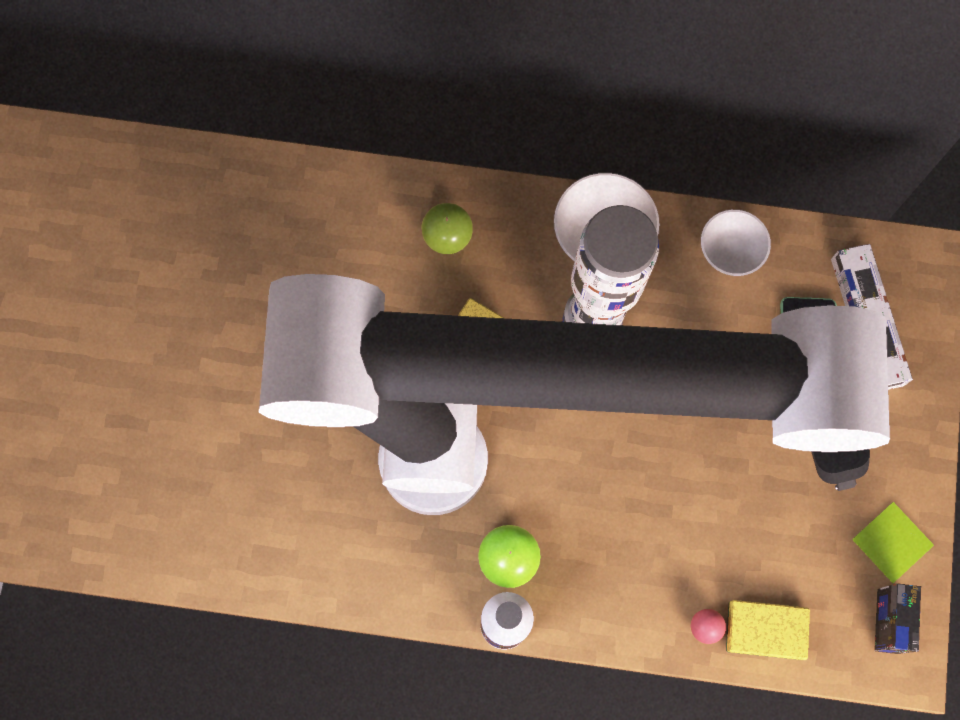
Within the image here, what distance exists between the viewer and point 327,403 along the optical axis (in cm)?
115.8

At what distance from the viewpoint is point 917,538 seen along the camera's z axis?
1.721m

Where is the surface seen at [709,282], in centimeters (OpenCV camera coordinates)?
(30.7, -10.4, 180.7)

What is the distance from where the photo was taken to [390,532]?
1720 millimetres

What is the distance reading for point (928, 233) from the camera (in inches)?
71.94

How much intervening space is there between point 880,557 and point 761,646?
0.197m

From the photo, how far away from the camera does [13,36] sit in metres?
2.064

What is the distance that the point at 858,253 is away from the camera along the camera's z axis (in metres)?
1.780

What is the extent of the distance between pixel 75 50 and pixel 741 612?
1298 mm

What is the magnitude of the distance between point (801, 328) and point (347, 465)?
0.708m

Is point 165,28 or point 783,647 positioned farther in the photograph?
point 165,28

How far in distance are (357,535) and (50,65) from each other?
96.9 cm

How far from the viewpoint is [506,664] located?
2567 millimetres

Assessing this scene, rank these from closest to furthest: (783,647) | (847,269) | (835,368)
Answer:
(835,368) < (783,647) < (847,269)

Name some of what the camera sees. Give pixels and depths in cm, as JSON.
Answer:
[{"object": "tile", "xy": [893, 542], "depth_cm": 172.0}, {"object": "box", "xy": [898, 619], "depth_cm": 161.7}]

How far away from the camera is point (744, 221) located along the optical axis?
71.31 inches

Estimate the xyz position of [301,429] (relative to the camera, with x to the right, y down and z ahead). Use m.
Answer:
(-0.231, 0.090, 1.752)

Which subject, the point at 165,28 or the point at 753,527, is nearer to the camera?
the point at 753,527
